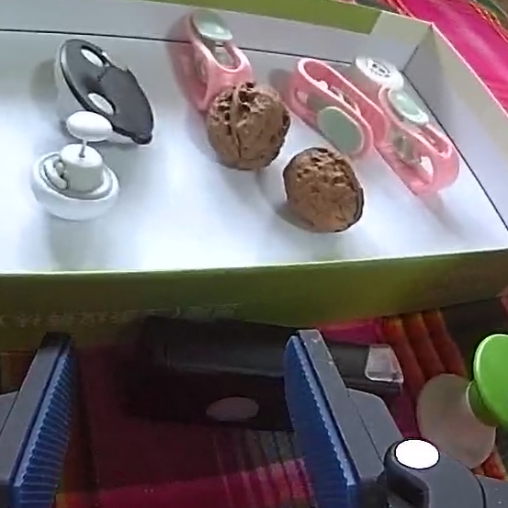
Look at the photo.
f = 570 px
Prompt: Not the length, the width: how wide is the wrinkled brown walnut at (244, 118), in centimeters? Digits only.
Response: 2.8

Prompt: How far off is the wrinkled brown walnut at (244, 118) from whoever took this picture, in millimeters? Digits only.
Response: 189

